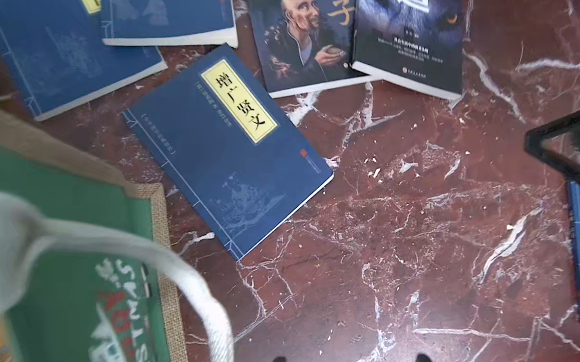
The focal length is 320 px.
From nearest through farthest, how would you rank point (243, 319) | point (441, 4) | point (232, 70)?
point (243, 319), point (232, 70), point (441, 4)

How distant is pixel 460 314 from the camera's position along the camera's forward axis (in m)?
0.34

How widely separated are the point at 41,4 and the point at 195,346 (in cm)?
36.1

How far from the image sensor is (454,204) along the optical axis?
36.4 centimetres

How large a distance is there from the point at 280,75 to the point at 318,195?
0.13 m

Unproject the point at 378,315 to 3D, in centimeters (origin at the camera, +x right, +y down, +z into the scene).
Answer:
(9.7, 13.7, 33.8)

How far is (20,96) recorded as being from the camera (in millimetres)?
376

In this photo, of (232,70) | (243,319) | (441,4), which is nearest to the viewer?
(243,319)

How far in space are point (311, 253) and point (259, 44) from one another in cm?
22.7

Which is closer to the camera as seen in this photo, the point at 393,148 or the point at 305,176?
the point at 305,176

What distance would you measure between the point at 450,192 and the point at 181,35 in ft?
1.12

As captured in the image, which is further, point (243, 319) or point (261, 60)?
point (261, 60)

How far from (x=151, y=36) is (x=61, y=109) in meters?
0.11

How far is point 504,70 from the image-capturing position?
0.40m

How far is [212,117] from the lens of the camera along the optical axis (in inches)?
14.43

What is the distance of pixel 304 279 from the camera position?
0.34 metres

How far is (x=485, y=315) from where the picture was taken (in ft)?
1.11

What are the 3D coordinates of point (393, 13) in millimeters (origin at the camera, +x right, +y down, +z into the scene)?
(129, -193, 385)

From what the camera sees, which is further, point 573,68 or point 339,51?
point 573,68

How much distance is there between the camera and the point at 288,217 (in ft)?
1.17

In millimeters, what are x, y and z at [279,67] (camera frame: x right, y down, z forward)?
(-9, -120, 377)

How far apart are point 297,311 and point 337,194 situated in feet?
0.41

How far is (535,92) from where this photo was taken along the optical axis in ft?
1.31
